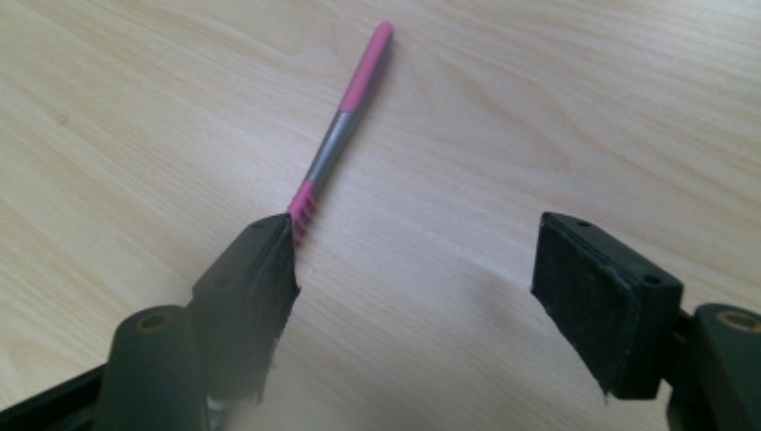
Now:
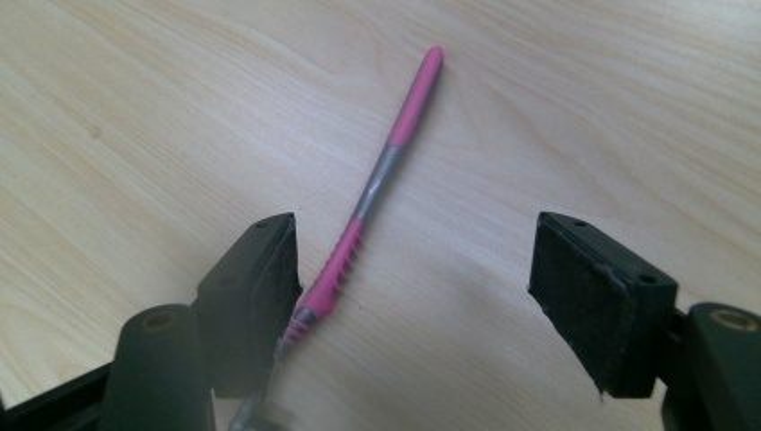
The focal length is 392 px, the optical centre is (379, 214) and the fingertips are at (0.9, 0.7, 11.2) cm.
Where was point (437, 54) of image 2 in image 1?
[386, 29]
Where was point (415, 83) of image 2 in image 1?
[365, 55]
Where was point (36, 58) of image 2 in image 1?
[10, 56]
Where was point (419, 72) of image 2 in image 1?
[368, 46]
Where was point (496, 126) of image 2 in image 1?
[447, 93]
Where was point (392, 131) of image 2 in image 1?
[343, 99]
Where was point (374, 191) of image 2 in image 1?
[325, 154]
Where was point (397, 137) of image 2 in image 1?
[348, 103]
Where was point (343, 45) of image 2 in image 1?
[301, 30]
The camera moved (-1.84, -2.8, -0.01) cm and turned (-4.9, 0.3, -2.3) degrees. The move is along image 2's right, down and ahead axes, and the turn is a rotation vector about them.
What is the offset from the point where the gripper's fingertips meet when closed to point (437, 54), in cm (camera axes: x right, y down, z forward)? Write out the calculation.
In image 1: (386, 29)
Lens distortion: small
Without the rotation = (386, 29) rotated by (4.9, -0.3, 2.3) degrees = (393, -13)
Parallax in y = -13 - 54 = -67 px
Pixels from centre = -13 - 214 = -227 px
Depth = (focal length * move down - pixels from centre * move ahead) / parallax = (392 * (-2.8) - (-227) * (-0.01)) / (-67) = (-1097.6 - 2.27) / (-67) = -1099.87 / (-67) = 16.4 cm
Right of the camera = (x - centre x) * depth / focal length = (437 - 379) * 16.4 / 392 = 2.4 cm
Down from the camera = (y - centre y) * depth / focal length = (54 - 214) * 16.4 / 392 = -6.7 cm
Offset = (right, down, depth) - fingertips = (2.4, -6.7, 16.4) - (0.9, 0.7, 11.2) = (1.5, -7.4, 5.2) cm
Between the fingers? no
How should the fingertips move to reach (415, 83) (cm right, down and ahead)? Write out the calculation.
In image 1: (365, 55)
Lens distortion: small
Without the rotation = (365, 55) rotated by (4.9, -0.3, 2.3) degrees = (370, 14)
Parallax in y = 14 - 83 = -69 px
Pixels from centre = 14 - 214 = -200 px
Depth = (focal length * move down - pixels from centre * move ahead) / parallax = (392 * (-2.8) - (-200) * (-0.01)) / (-69) = (-1097.6 - 2) / (-69) = -1099.6 / (-69) = 15.9 cm
Right of the camera = (x - centre x) * depth / focal length = (415 - 379) * 15.9 / 392 = 1.5 cm
Down from the camera = (y - centre y) * depth / focal length = (83 - 214) * 15.9 / 392 = -5.3 cm
Offset = (right, down, depth) - fingertips = (1.5, -5.3, 15.9) - (0.9, 0.7, 11.2) = (0.6, -6.0, 4.7) cm
Between the fingers? no
